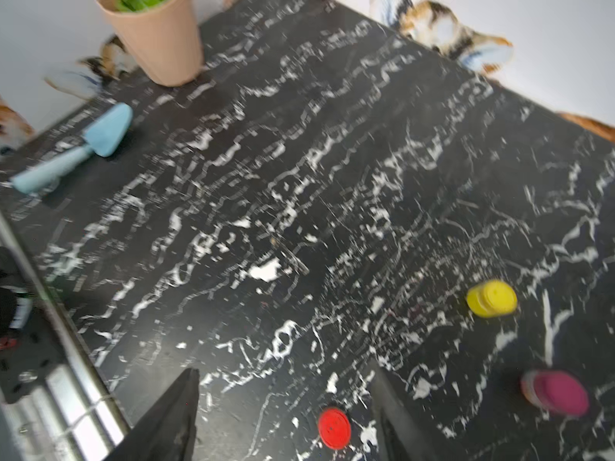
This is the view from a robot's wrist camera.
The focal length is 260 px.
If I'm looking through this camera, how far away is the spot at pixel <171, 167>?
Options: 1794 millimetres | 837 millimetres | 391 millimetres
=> 391 millimetres
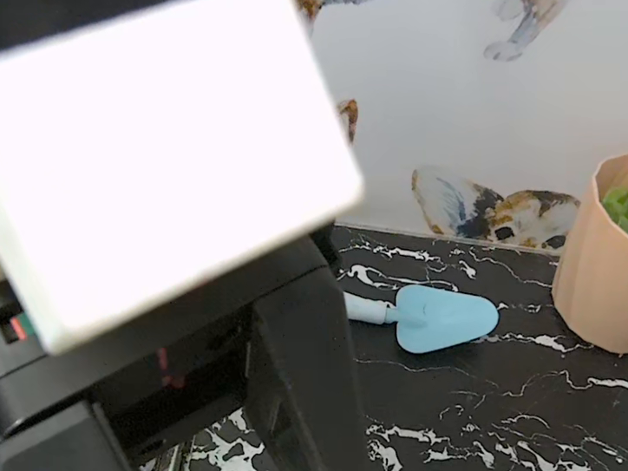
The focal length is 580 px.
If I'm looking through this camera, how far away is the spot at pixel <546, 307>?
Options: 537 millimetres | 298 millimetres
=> 537 millimetres
